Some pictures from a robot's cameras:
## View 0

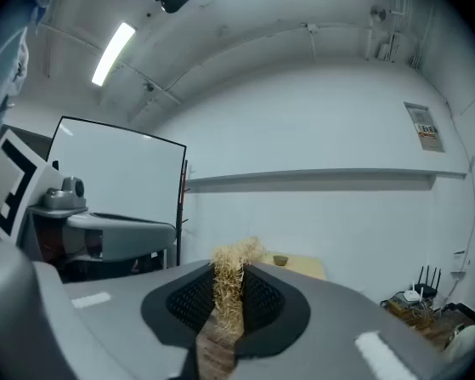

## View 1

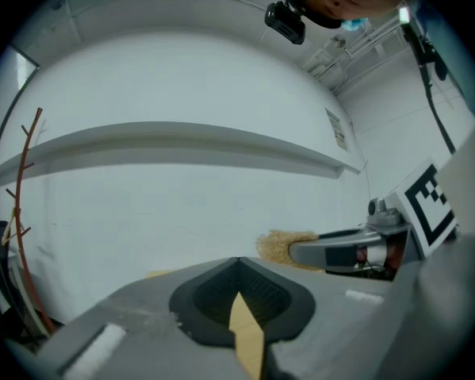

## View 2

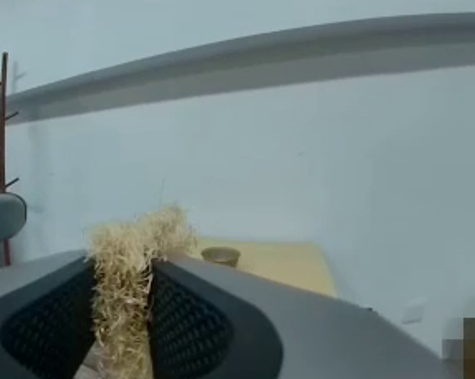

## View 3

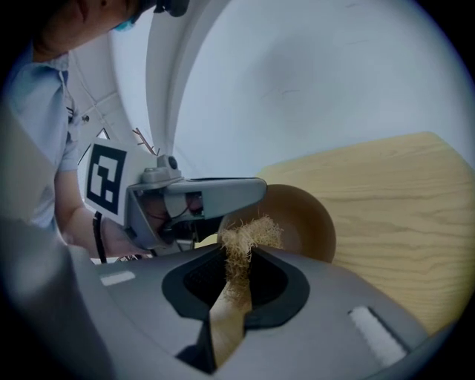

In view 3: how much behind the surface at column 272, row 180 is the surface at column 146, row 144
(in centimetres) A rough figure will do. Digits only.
56

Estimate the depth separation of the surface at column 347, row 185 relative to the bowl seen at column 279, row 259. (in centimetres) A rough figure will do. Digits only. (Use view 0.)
15

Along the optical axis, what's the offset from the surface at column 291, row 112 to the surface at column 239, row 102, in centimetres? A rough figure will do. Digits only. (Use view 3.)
8

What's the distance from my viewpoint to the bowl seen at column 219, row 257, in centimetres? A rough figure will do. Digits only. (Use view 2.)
75

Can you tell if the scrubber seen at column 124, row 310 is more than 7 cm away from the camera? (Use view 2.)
Yes

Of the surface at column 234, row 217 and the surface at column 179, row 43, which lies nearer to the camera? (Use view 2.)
surface at column 179, row 43

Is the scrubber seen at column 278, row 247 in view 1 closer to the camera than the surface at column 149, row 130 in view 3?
Yes

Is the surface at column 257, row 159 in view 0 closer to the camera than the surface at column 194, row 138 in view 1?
No

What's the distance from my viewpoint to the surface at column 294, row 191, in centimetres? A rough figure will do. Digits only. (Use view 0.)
113

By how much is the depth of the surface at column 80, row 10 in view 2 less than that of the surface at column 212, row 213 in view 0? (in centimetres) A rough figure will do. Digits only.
66

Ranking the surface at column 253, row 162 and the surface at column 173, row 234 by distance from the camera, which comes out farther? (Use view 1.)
surface at column 253, row 162

